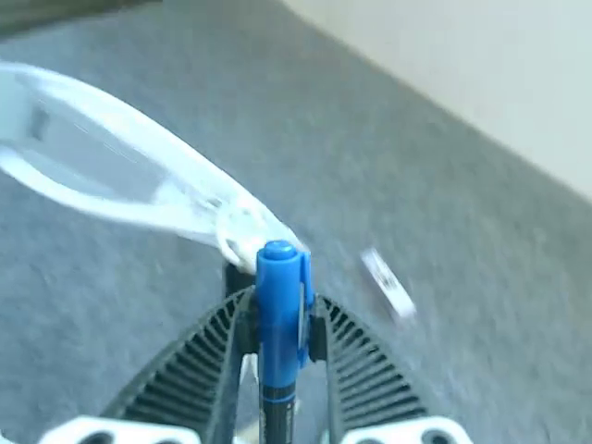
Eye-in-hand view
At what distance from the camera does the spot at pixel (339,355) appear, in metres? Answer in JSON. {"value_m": 0.099}
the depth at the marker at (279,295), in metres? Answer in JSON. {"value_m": 0.118}
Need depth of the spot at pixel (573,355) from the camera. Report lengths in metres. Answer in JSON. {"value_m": 0.322}
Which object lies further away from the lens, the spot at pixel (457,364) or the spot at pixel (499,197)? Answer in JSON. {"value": "spot at pixel (499,197)"}
